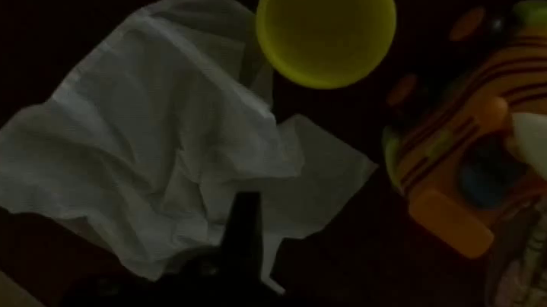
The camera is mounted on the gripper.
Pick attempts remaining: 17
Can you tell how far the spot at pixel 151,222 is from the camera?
From where the picture was taken, the spot at pixel 151,222 is about 32.6 centimeters away.
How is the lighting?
very dim
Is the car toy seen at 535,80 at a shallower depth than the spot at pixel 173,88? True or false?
True.
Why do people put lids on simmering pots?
A lid keeps heat and steam in, so food cooks faster and uses less energy.
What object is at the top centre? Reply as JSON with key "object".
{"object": "yellow cup"}
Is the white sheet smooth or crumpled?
crumpled
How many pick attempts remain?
17 pick attempts
